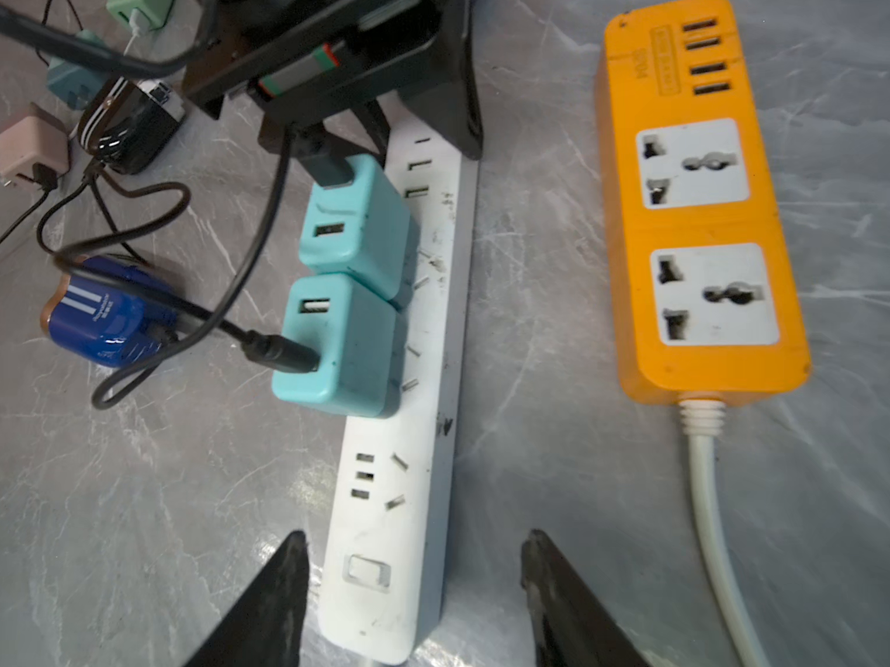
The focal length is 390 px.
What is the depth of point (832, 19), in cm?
18.0
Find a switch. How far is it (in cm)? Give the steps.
Pixel: (369, 571)
Edge pixels: (345, 565), (390, 580)
Size in pixels = √((390 − 345)² + (580 − 565)²) = 47 px
True size ≈ 1.7 cm
Depth = focal length × true size / size in pixels = 390 × 1.7 / 47 = 14.1 cm
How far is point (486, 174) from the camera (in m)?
0.21
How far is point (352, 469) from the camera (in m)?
0.15
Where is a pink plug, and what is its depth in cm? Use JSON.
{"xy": [33, 150], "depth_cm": 29.4}
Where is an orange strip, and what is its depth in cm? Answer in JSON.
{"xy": [699, 229], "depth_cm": 14.1}
